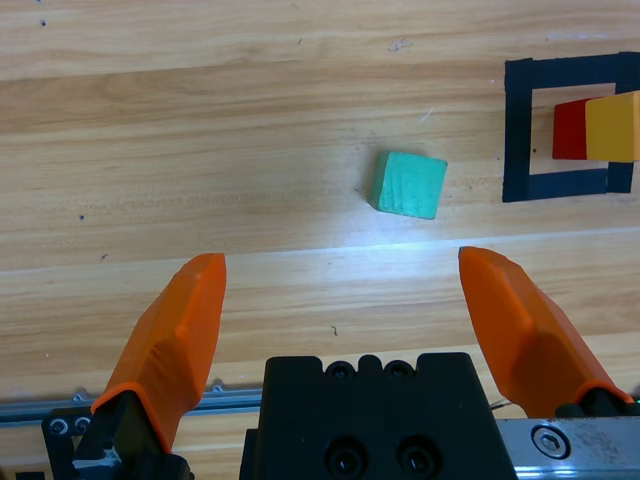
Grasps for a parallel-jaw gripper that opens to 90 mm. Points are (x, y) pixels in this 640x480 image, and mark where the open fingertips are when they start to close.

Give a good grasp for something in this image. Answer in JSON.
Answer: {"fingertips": [[360, 176], [443, 189]]}

